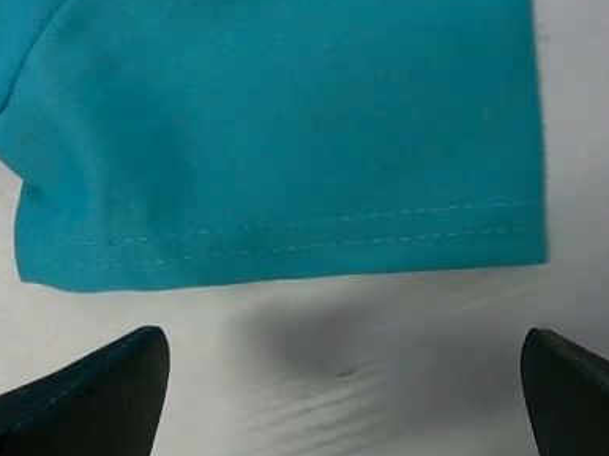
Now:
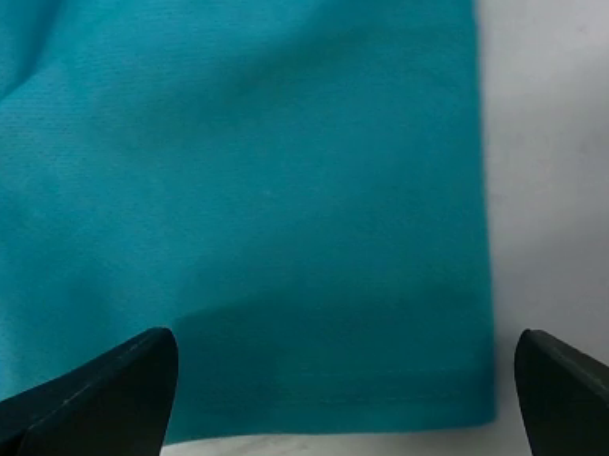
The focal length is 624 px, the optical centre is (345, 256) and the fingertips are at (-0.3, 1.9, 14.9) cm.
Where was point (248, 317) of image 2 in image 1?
[310, 162]
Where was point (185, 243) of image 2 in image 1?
[255, 94]
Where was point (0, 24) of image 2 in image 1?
out of view
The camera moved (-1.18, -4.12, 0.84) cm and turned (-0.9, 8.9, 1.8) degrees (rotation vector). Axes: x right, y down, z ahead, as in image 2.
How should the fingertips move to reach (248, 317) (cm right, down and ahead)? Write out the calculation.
In image 1: (310, 162)
Lens distortion: small
Corrected for the turn = (310, 162) rotated by (0.9, -8.9, -1.8) degrees = (208, 153)
Parallax in y = 153 - 317 = -164 px
Pixels from centre = 153 - 256 = -103 px
Depth = (focal length * move down - pixels from centre * move ahead) / parallax = (624 * (-4.12) - (-103) * 0.84) / (-164) = (-2570.88 - (-86.52)) / (-164) = -2484.36 / (-164) = 15.1 cm
Right of the camera = (x - centre x) * depth / focal length = (248 - 345) * 15.1 / 624 = -2.3 cm
Down from the camera = (y - centre y) * depth / focal length = (317 - 256) * 15.1 / 624 = 1.5 cm
From the fingertips = (right, down, depth) - fingertips = (-2.3, 1.5, 15.1) - (-0.3, 1.9, 14.9) = (-2.0, -0.4, 0.2) cm
Would the fingertips close on that exact spot? maybe
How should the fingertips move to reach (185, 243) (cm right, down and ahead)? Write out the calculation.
In image 1: (255, 94)
Lens distortion: small
Corrected for the turn = (255, 94) rotated by (0.9, -8.9, -1.8) degrees = (147, 82)
Parallax in y = 82 - 243 = -161 px
Pixels from centre = 82 - 256 = -174 px
Depth = (focal length * move down - pixels from centre * move ahead) / parallax = (624 * (-4.12) - (-174) * 0.84) / (-161) = (-2570.88 - (-146.16)) / (-161) = -2424.72 / (-161) = 15.1 cm
Right of the camera = (x - centre x) * depth / focal length = (185 - 345) * 15.1 / 624 = -3.9 cm
Down from the camera = (y - centre y) * depth / focal length = (243 - 256) * 15.1 / 624 = -0.3 cm
From the fingertips = (right, down, depth) - fingertips = (-3.9, -0.3, 15.1) - (-0.3, 1.9, 14.9) = (-3.6, -2.2, 0.2) cm
Would the fingertips close on that exact spot? no
